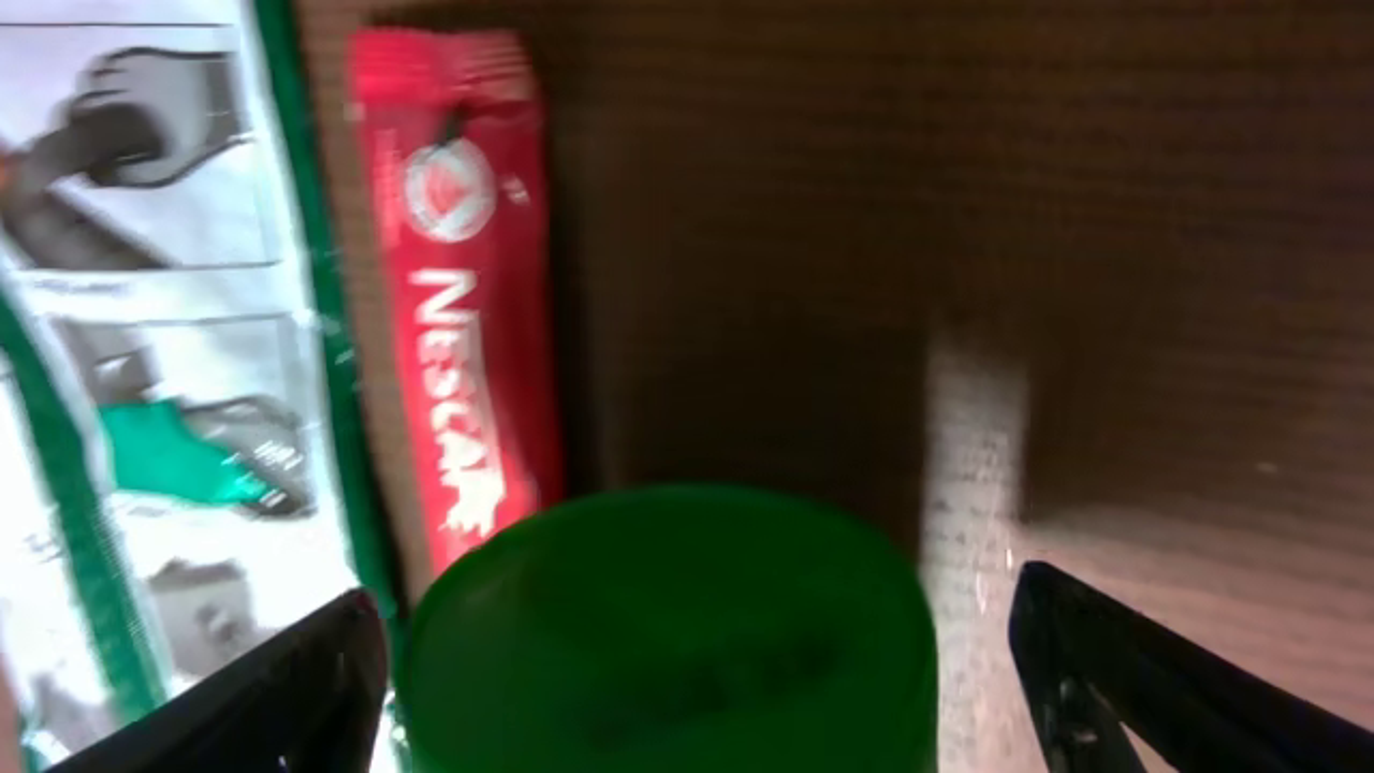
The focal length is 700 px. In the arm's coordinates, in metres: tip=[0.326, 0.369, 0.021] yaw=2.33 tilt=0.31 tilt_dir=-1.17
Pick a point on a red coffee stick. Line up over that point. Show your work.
Red coffee stick: pixel (462, 366)
Going straight down, the gripper lands at: (679, 638)
Error right in the picture ~ -0.042 m
Error up in the picture ~ 0.030 m
Picture right, in the arm's axes = (cos(yaw), sin(yaw)) = (cos(2.33), sin(2.33)) = (-0.688, 0.725)
Picture up, in the arm's axes = (-sin(yaw), cos(yaw)) = (-0.725, -0.688)
Move = error right * picture right + error up * picture up = -0.042 * (-0.688, 0.725) + 0.030 * (-0.725, -0.688) = (0.007, -0.051) m
Goal = tip + move = (0.326, 0.369) + (0.007, -0.051) = (0.333, 0.318) m
Length of the move = sqrt(0.007**2 + (-0.051)**2) = 0.051 m
Lined up before the move (within 0.02 m)? 0.051 >= 0.02, so no
